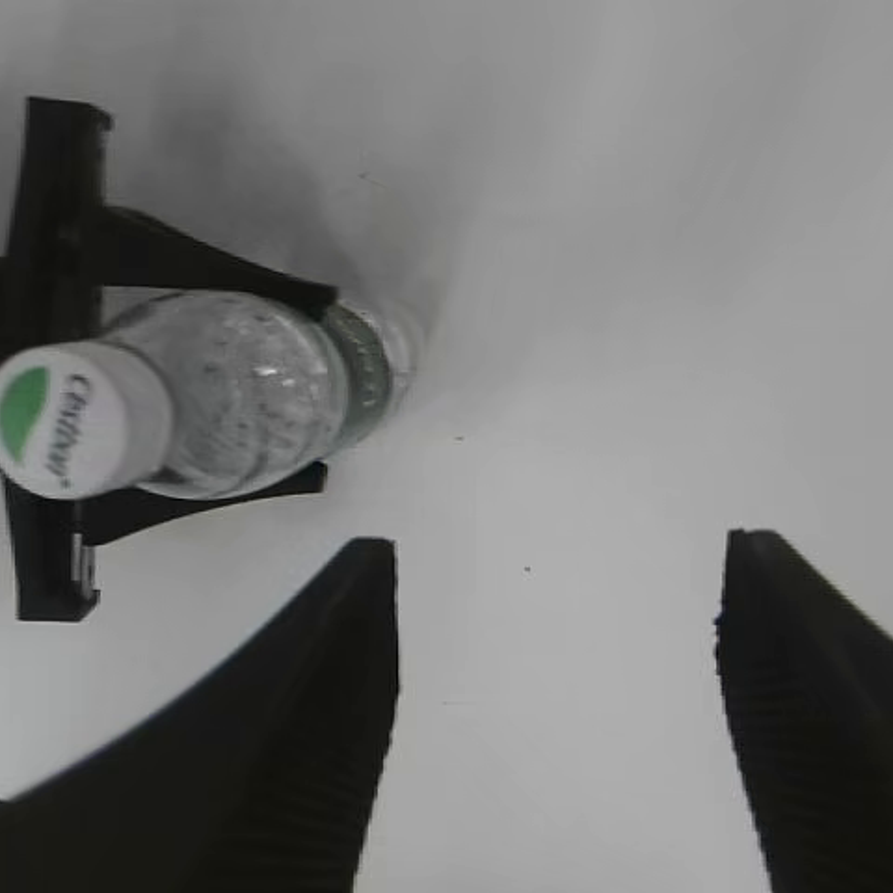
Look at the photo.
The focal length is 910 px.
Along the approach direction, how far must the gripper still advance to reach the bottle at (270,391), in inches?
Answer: 5.4 in.
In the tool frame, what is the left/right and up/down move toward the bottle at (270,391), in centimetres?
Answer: Left 7.9 cm, down 2.7 cm.
